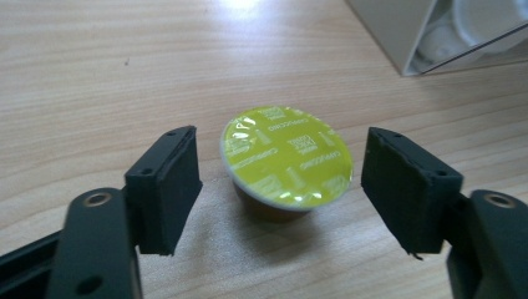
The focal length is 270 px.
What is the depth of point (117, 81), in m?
0.167
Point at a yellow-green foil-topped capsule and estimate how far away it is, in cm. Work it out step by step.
Pixel: (287, 155)
Opposite edges: (234, 179), (337, 135)
Size in pixels = sqrt((337 - 234)^2 + (179 - 135)^2) = 112 px
Real size ≈ 4.1 cm
Distance from the camera = focal length * real size / size in pixels = 270 * 4.1 / 112 = 9.9 cm
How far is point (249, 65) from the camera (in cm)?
18.3
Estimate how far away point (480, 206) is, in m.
0.064
